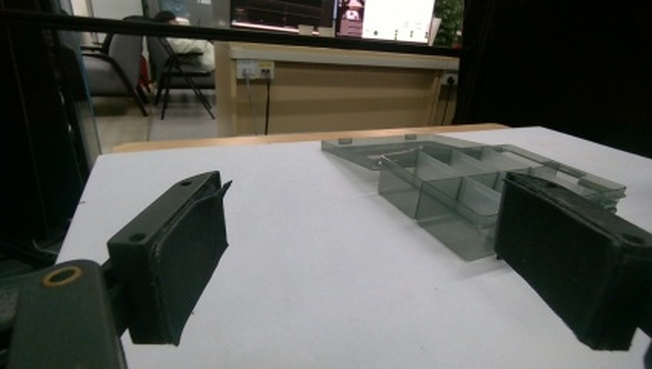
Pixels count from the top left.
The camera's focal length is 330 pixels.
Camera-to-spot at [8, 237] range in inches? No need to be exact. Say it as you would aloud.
Forty-three inches
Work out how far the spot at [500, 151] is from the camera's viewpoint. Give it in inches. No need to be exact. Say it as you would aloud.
Sixteen inches
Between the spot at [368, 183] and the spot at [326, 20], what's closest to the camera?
The spot at [368, 183]
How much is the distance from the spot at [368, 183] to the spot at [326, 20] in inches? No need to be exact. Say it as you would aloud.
One hundred six inches
